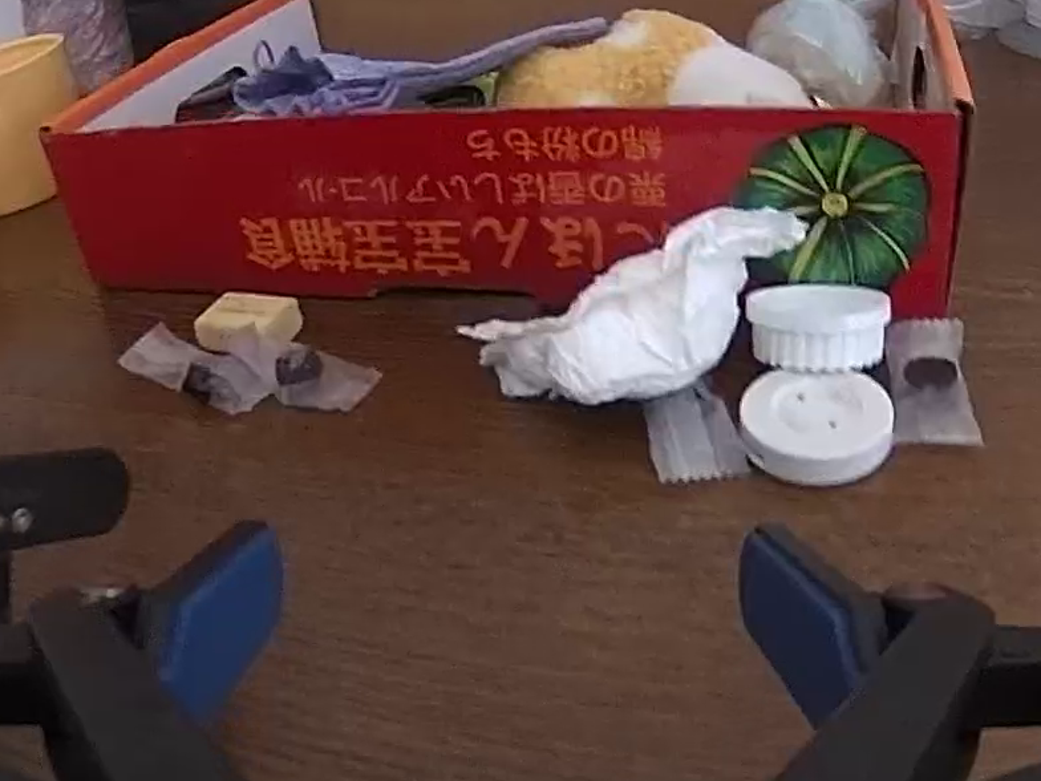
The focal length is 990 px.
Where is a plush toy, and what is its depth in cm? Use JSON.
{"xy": [653, 59], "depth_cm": 38.2}
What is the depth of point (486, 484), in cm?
25.5
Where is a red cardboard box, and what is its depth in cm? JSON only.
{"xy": [373, 203], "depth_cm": 32.1}
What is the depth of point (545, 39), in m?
0.389
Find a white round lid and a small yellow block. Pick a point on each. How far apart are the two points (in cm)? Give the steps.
White round lid: at (815, 431), depth ≈ 24.0 cm
Small yellow block: at (278, 316), depth ≈ 32.2 cm
Offset across the image ≈ 15.7 cm
Depth offset = 32.2 − 24.0 = 8.2 cm
Straight-line distance = √(offset across the image² + depth offset²) = √(15.7² + 8.2²) = 17.7 cm
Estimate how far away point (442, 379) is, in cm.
29.9
